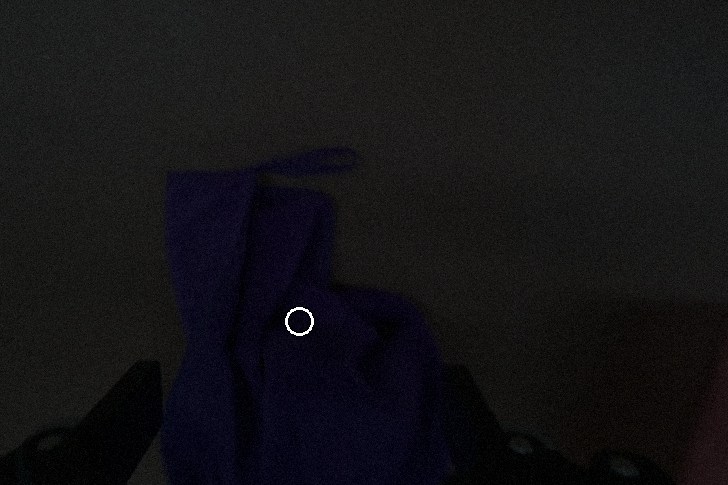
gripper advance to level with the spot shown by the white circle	6 cm
